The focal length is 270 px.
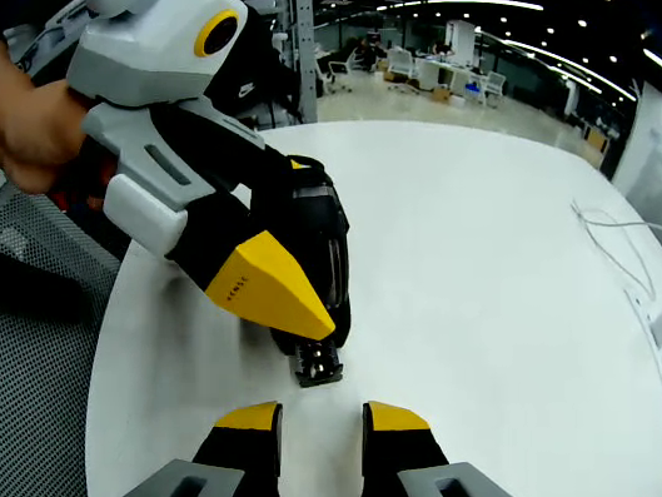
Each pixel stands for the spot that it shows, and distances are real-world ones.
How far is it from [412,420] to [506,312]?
12.8 centimetres

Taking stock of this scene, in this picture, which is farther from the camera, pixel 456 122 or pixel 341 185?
pixel 456 122

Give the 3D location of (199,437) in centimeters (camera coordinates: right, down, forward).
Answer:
(-7.5, 10.6, 10.9)

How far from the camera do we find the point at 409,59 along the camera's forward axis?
3.440 m

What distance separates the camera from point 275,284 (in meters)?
0.090

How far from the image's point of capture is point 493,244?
20.4 centimetres

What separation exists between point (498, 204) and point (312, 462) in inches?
11.32

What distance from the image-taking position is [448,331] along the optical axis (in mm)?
153

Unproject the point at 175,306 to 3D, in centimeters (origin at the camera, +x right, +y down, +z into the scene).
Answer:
(-11.8, 4.2, 17.3)

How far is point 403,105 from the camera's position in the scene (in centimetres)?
286.7

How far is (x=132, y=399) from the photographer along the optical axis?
118 millimetres

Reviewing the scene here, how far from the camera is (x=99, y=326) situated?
173 millimetres

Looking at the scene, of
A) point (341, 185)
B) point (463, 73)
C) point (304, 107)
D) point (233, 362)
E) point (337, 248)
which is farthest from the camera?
point (463, 73)

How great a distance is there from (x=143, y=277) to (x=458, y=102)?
4265 millimetres

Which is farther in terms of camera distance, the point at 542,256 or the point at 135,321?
the point at 542,256

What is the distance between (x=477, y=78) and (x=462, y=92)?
1.335ft

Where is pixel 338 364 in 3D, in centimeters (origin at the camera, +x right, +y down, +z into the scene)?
(0.4, 6.2, 13.2)

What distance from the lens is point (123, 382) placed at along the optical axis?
125 millimetres

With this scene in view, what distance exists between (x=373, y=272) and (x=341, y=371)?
7.8 centimetres

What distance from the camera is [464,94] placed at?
11.370ft

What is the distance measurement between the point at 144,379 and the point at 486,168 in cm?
42.6

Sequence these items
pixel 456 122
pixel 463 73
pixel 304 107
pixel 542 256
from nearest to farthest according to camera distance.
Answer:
1. pixel 542 256
2. pixel 304 107
3. pixel 456 122
4. pixel 463 73
